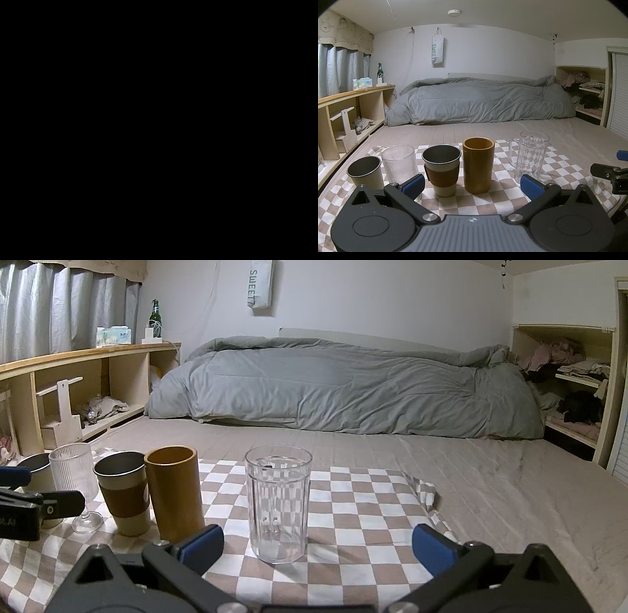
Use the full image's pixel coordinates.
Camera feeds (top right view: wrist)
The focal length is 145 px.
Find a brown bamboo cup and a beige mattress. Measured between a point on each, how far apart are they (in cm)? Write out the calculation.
Brown bamboo cup: at (478, 164), depth ≈ 29.9 cm
Beige mattress: at (569, 136), depth ≈ 86.6 cm
Gap in the image plane ≈ 68.4 cm
Depth gap = 86.6 - 29.9 = 56.7 cm
Distance = √(gap in the image plane² + depth gap²) = √(68.4² + 56.7²) = 88.8 cm
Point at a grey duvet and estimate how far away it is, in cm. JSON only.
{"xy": [479, 101], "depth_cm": 115.1}
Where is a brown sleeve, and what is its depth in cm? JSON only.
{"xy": [442, 171], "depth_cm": 27.5}
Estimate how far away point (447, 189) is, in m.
0.30
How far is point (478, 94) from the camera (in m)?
1.19
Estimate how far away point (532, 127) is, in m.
1.03
